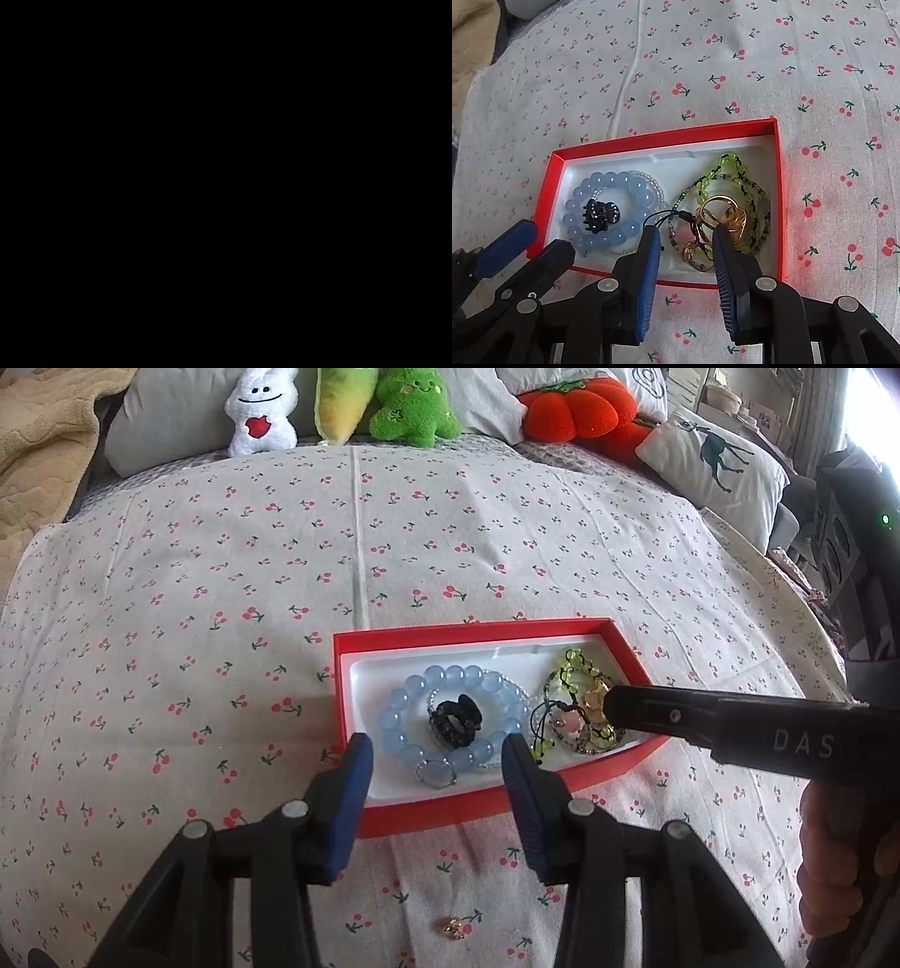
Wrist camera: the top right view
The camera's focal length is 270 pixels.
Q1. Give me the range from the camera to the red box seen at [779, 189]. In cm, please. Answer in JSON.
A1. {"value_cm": 12.5}

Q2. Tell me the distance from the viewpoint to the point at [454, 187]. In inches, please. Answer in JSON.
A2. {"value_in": 19.6}

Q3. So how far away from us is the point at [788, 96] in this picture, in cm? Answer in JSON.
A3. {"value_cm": 18.9}

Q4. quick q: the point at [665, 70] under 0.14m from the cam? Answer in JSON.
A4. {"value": false}

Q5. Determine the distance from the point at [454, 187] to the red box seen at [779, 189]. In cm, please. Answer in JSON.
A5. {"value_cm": 69.0}

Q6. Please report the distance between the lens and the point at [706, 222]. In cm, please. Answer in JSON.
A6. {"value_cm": 15.1}

